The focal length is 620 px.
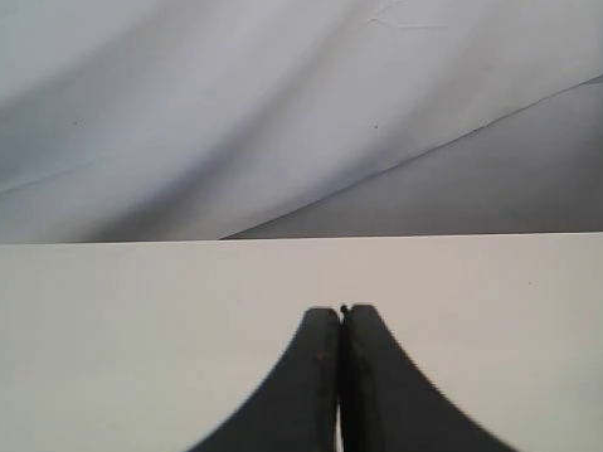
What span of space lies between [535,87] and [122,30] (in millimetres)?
617

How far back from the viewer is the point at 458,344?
518 millimetres

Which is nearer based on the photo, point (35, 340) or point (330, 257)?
point (35, 340)

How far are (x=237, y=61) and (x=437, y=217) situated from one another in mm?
416

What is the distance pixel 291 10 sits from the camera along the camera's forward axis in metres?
0.842

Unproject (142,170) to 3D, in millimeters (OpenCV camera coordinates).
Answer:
(-222, -78, 885)

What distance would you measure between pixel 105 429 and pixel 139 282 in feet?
0.686

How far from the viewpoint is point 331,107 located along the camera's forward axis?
2.963 ft

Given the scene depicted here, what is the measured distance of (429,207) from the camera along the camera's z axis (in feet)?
3.320

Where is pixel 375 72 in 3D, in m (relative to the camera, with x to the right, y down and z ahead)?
(0.109, -0.225, 0.896)

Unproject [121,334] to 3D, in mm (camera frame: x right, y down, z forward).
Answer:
(-152, 91, 538)

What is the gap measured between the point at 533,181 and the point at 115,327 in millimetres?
751

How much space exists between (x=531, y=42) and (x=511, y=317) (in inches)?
21.43

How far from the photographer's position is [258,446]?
0.070 meters

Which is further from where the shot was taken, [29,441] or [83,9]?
[83,9]

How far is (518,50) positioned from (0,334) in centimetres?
78.5

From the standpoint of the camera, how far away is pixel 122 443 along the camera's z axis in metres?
0.418

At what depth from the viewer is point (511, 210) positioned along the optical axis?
3.434 ft

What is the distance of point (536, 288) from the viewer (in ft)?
1.984

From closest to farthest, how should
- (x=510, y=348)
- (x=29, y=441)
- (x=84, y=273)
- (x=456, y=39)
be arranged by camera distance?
(x=29, y=441), (x=510, y=348), (x=84, y=273), (x=456, y=39)

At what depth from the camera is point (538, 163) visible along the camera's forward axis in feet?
3.336

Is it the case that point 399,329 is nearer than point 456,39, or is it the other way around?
point 399,329

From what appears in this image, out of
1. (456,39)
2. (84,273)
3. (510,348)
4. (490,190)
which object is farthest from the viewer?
(490,190)
